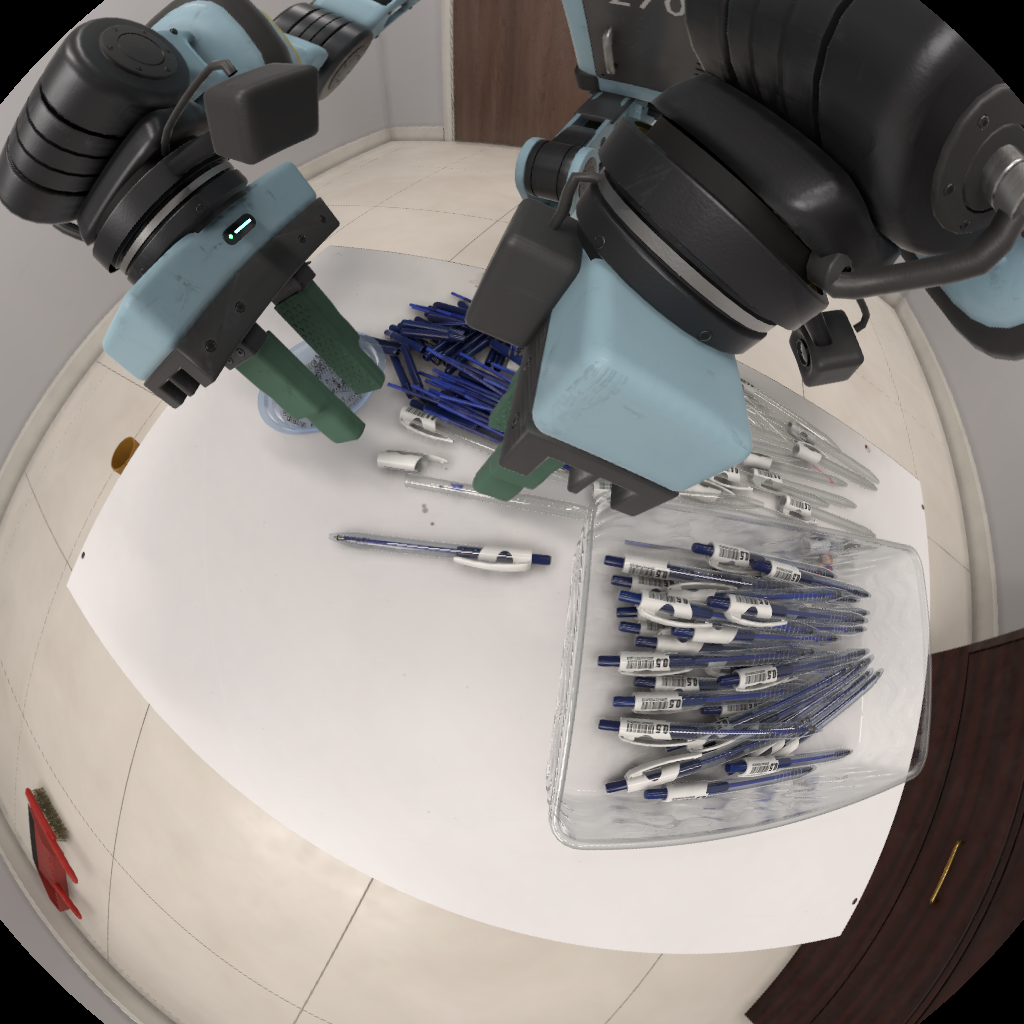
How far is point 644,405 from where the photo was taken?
0.231 ft

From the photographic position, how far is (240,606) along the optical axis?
0.712 feet

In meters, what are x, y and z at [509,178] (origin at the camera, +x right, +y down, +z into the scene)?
(-0.010, -1.371, 1.215)

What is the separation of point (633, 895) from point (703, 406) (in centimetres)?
27.5

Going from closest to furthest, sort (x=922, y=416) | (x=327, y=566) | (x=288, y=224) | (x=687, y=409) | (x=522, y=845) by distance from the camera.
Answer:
(x=687, y=409), (x=288, y=224), (x=522, y=845), (x=327, y=566), (x=922, y=416)

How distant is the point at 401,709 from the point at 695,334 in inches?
8.82

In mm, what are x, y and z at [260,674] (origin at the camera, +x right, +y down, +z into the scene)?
(-160, 103, 201)

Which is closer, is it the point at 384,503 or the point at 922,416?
the point at 384,503

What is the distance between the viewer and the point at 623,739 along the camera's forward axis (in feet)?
0.621

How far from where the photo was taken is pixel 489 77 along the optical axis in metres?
1.104

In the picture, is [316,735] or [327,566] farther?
[327,566]

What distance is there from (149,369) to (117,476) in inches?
38.53

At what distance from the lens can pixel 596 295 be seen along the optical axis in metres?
0.072

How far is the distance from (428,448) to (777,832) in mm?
378

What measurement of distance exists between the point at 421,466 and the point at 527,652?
14.0cm

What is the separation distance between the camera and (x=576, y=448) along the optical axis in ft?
0.298

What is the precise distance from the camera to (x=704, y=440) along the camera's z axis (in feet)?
0.248

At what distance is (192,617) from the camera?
0.210m

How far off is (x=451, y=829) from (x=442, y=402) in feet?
0.920

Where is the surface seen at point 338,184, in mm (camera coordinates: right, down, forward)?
(-786, -1483, 1227)

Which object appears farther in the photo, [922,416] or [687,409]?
[922,416]

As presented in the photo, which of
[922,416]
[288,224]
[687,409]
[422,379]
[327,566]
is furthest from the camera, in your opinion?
[922,416]

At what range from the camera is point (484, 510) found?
0.829 ft
